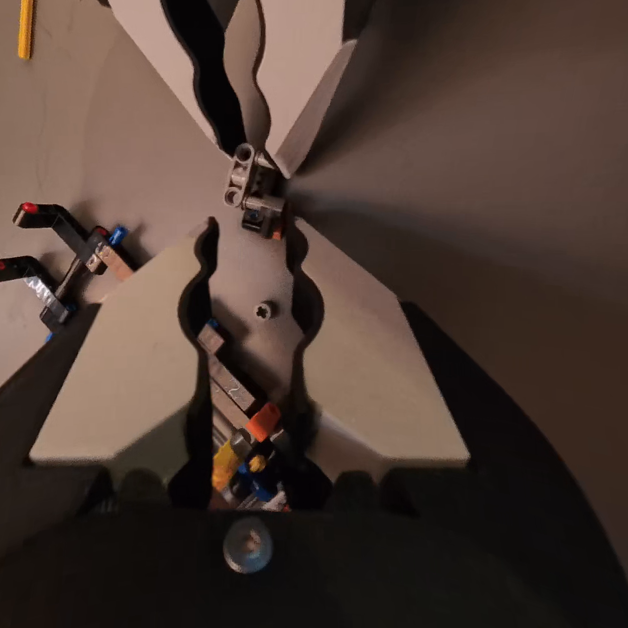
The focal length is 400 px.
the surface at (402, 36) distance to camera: 0.13 m
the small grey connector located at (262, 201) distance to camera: 0.14 m
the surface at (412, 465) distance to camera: 0.07 m
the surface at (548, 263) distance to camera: 0.14 m
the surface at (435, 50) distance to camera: 0.13 m
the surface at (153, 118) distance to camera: 0.16 m
